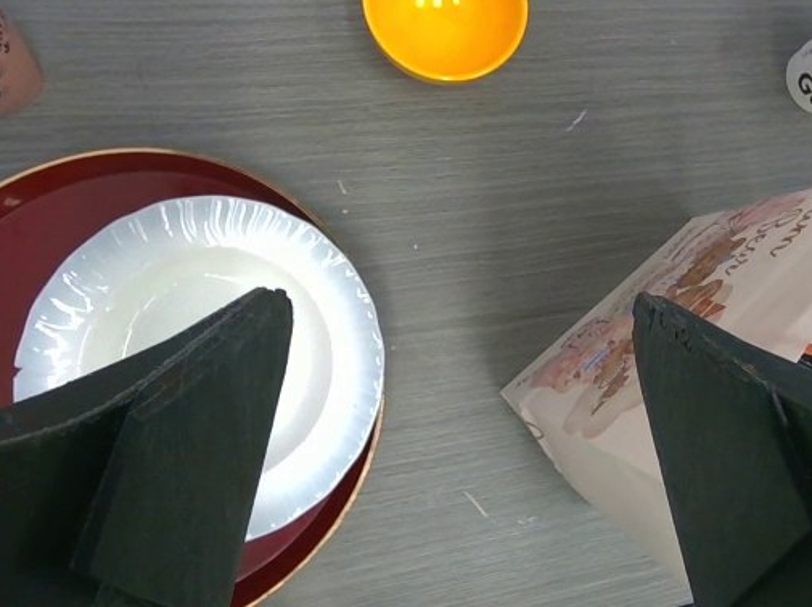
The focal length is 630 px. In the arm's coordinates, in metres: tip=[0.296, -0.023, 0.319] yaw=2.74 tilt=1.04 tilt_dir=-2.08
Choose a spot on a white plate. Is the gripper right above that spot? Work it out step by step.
White plate: at (174, 260)
Going straight down, the gripper lands at: (379, 314)
Offset right in the image ≈ -0.130 m
Offset up in the image ≈ 0.033 m
Image right, in the arm's axes = (cos(yaw), sin(yaw)) = (cos(2.74), sin(2.74)) = (-0.920, 0.391)
Image up, in the arm's axes = (-sin(yaw), cos(yaw)) = (-0.391, -0.920)
Move = offset right · image right + offset up · image up = -0.130 · (-0.920, 0.391) + 0.033 · (-0.391, -0.920) = (0.107, -0.081) m
Goal = tip + move = (0.296, -0.023) + (0.107, -0.081) = (0.403, -0.104) m
Length of the move = √(0.107² + (-0.081)²) = 0.134 m
Lined up (within 0.02 m)? 0.134 ≥ 0.02, so no
